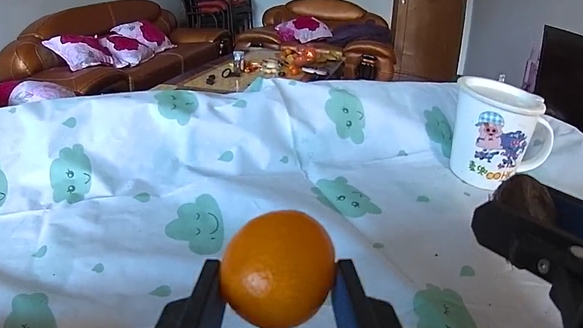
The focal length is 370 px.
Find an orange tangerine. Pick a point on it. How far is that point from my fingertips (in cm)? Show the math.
Where the fingertips would meet: at (277, 273), depth ≈ 13.1 cm
Orange tangerine: at (277, 269), depth ≈ 10.2 cm
Ahead = object depth - fingertip depth = 10.2 - 13.1 = -2.9 cm
Right of the fingertips ≈ 0.0 cm
Down from the fingertips ≈ -0.9 cm
Straight-line distance = √(ahead² + right² + down²) = √((-2.9)² + 0.0² + (-0.9)²) = 3.0 cm
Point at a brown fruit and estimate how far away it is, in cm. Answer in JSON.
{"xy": [526, 197], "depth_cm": 12.4}
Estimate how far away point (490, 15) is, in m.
3.069
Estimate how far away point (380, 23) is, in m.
3.490
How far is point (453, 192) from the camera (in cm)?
32.9
